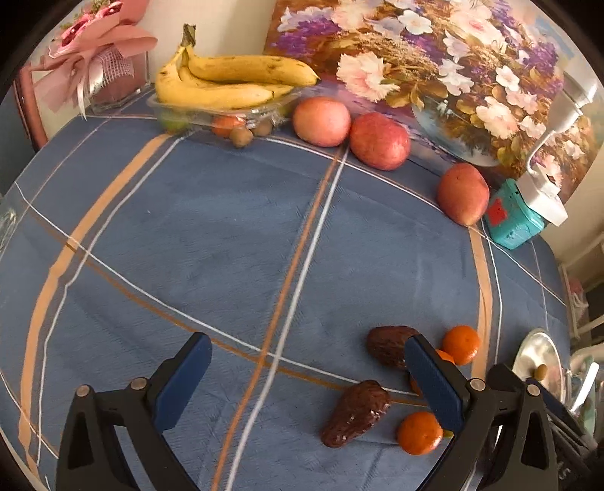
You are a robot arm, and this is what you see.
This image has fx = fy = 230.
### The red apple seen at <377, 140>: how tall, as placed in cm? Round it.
5

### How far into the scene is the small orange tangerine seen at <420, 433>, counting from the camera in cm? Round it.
12

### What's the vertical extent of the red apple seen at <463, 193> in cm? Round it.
6

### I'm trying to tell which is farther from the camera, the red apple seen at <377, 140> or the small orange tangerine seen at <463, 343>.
red apple

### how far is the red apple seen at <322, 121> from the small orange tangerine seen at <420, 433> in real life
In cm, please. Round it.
31

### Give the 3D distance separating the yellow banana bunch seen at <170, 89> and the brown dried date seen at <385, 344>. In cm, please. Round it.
34

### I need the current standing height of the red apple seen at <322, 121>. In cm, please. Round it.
5

